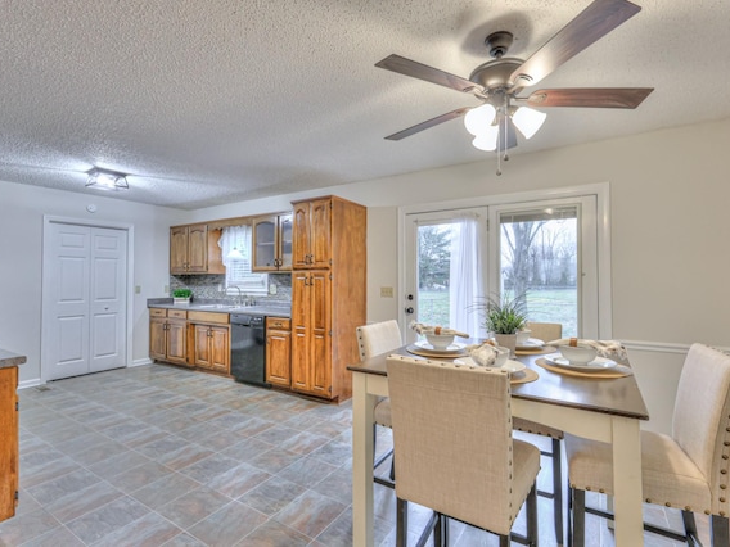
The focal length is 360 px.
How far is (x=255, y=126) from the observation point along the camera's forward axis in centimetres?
274

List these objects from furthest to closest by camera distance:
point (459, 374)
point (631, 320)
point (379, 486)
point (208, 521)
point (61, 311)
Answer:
point (61, 311)
point (631, 320)
point (379, 486)
point (208, 521)
point (459, 374)

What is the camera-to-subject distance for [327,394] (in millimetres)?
3758

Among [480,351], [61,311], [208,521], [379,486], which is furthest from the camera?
[61,311]

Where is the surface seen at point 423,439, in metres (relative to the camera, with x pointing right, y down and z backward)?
(0.22, 0.63, -1.36)

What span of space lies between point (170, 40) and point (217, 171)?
2225 millimetres

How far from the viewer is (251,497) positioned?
2.18 meters

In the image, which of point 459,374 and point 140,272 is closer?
point 459,374

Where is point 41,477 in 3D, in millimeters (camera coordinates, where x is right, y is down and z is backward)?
(-2128, 1344, -2418)

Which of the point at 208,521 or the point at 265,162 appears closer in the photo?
the point at 208,521

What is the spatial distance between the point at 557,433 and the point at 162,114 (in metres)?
3.17

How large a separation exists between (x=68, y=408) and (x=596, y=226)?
206 inches

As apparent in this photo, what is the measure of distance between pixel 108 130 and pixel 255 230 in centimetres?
219

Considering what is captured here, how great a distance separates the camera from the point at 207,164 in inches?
144

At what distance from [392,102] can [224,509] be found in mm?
2662

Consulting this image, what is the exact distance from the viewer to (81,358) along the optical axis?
192 inches

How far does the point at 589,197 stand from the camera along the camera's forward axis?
3.03m

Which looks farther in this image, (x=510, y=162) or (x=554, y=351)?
(x=510, y=162)

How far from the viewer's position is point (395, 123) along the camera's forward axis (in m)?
2.66

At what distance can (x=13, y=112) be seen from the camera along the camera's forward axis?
2495 millimetres

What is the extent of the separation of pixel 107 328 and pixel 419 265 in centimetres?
449

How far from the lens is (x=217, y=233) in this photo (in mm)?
5398

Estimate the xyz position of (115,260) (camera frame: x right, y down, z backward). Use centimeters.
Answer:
(-359, -19, -525)
